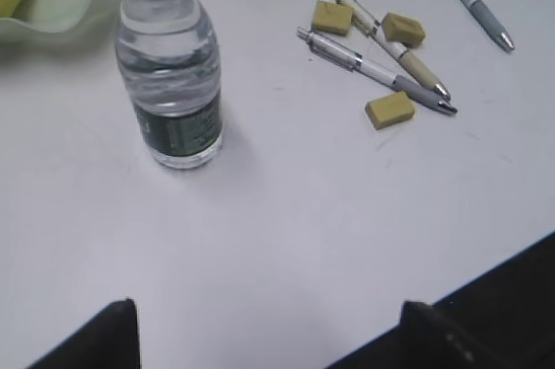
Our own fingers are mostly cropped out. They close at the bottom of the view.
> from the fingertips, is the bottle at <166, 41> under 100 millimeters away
No.
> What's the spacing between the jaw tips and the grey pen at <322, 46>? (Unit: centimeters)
34.3 centimeters.
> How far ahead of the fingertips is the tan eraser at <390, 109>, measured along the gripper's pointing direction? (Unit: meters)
0.291 meters.
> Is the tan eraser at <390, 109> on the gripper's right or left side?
Right.
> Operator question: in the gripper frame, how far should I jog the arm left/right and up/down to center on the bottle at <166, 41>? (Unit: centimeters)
Left 4.9 centimeters, up 6.1 centimeters.
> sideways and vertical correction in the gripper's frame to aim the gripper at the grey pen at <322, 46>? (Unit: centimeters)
Right 5.0 centimeters, up 4.8 centimeters.
